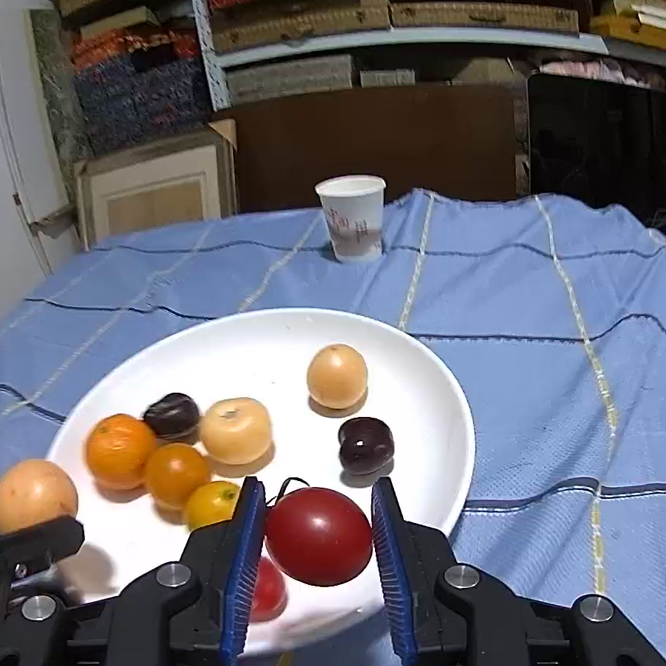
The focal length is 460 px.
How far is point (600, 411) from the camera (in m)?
0.245
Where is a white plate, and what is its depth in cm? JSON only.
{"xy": [248, 354], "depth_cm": 34.1}
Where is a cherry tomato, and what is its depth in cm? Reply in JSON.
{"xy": [269, 600], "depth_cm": 17.5}
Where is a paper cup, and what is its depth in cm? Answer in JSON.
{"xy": [351, 201], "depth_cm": 43.2}
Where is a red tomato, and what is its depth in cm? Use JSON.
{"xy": [317, 534], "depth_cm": 11.6}
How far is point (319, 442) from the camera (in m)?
0.274
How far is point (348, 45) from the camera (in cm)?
102.5
